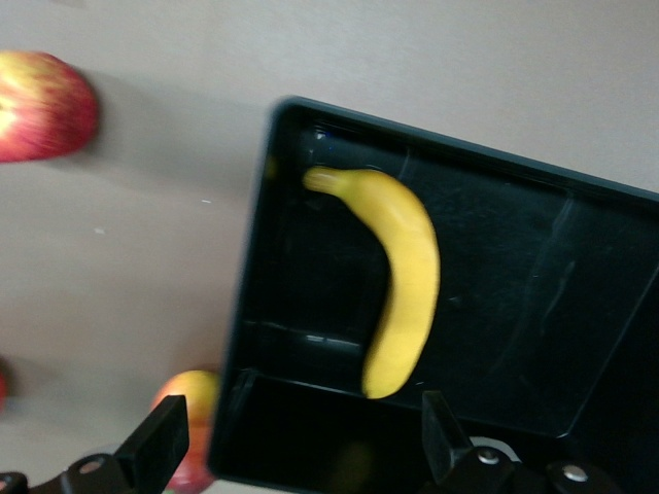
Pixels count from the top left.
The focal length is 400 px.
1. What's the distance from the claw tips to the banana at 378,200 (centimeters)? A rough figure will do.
approx. 14 centimeters
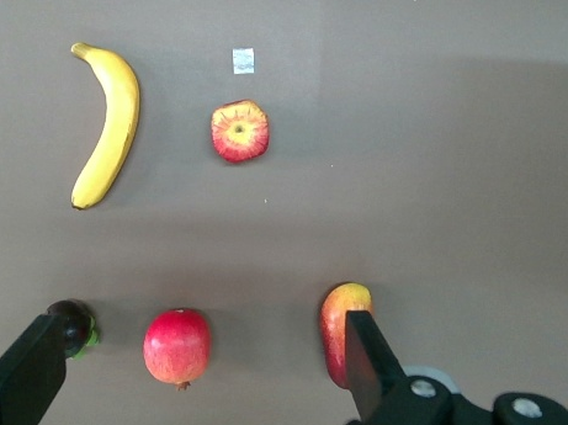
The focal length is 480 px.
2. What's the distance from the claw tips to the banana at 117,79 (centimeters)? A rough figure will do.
approx. 41 centimeters
